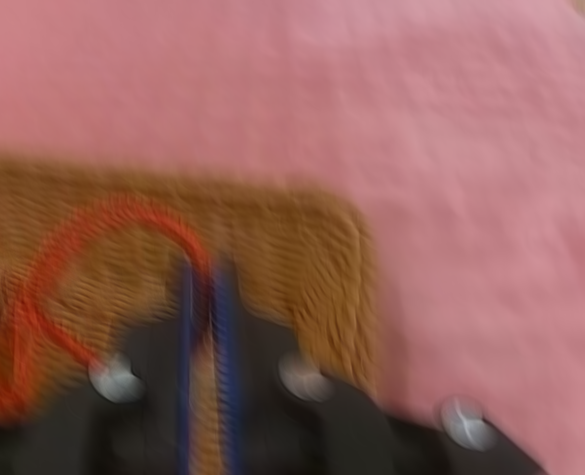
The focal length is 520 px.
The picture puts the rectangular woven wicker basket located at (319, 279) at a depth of 262 mm.
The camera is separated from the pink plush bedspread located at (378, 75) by 454 mm.
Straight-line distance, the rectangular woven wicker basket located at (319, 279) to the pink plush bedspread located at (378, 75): 262 mm.
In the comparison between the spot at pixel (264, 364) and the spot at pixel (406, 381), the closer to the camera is the spot at pixel (264, 364).
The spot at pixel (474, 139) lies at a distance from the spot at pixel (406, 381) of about 220 mm.
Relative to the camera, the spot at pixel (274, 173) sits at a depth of 356 mm.
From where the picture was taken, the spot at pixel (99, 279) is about 279 mm away.
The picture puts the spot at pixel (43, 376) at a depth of 234 mm.
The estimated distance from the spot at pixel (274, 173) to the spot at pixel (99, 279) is 140 mm.
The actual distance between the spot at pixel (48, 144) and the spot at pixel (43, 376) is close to 202 mm.
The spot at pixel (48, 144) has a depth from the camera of 364 mm.
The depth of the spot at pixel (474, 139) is 397 mm.
